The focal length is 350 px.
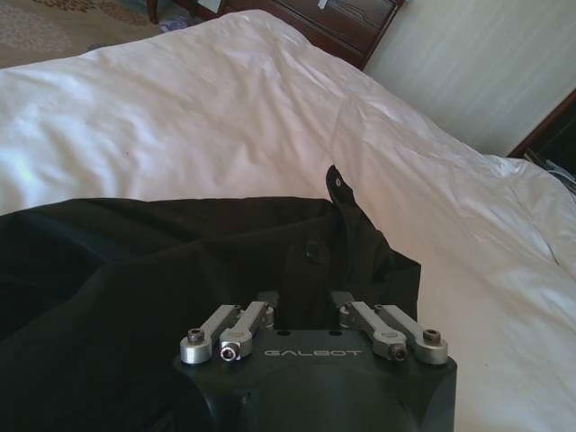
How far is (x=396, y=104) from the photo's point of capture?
1.211 metres

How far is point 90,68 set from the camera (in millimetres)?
494

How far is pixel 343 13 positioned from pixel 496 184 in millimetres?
1906

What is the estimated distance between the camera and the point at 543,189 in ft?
3.719

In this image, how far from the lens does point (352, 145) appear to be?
751 millimetres

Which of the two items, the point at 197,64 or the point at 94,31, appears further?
the point at 94,31

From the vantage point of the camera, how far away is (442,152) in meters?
1.077

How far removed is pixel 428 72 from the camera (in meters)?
2.988

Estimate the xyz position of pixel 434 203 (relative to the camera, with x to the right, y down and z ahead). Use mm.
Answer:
(311, -30, 727)

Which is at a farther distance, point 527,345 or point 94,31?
point 94,31

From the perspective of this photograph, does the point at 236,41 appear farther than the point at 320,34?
No

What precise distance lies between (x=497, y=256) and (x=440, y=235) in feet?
0.498

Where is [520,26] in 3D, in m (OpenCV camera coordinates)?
(1.819, -1.474, 2.681)

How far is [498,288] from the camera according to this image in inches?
22.91

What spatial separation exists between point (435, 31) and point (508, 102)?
0.877 m

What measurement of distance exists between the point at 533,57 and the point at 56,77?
3426 millimetres

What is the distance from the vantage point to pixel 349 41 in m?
2.546

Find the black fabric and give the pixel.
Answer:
[135, 269]
